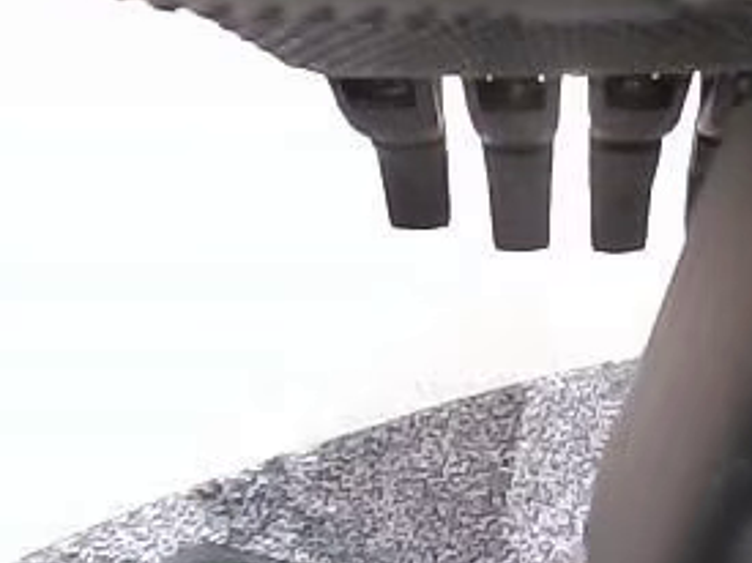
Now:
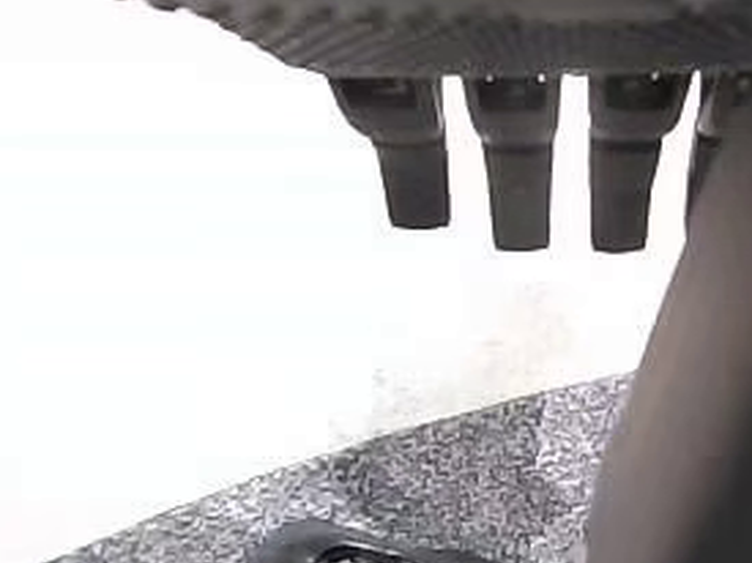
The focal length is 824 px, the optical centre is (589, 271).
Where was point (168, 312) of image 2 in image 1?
[51, 337]
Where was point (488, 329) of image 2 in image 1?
[391, 340]
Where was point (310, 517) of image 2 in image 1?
[207, 541]
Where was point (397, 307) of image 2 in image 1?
[296, 322]
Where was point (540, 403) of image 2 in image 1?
[445, 413]
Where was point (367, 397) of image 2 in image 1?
[266, 416]
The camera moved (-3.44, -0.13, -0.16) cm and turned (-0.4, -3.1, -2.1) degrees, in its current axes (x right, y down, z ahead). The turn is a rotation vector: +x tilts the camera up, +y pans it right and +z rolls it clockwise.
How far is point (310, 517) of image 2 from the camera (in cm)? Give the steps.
In image 1: (207, 541)
Lens distortion: small
Without the rotation = (207, 541) rotated by (0.4, 3.1, 2.1) degrees = (251, 515)
Disparity in x = 251 − 310 = -59 px
Pixels from centre = 251 − 589 = -338 px
Depth = (focal length × move right − pixels from centre × move ahead) / disparity = (824 × (-3.44) − (-338) × (-0.16)) / (-59) = (-2834.56 − 54.08) / (-59) = -2888.64 / (-59) = 49.0 cm
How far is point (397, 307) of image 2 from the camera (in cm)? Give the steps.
In image 1: (296, 322)
Lens distortion: small
Without the rotation = (296, 322) rotated by (0.4, 3.1, 2.1) degrees = (344, 306)
Disparity in x = 344 − 397 = -53 px
Pixels from centre = 344 − 589 = -245 px
Depth = (focal length × move right − pixels from centre × move ahead) / disparity = (824 × (-3.44) − (-245) × (-0.16)) / (-53) = (-2834.56 − 39.2) / (-53) = -2873.76 / (-53) = 54.2 cm
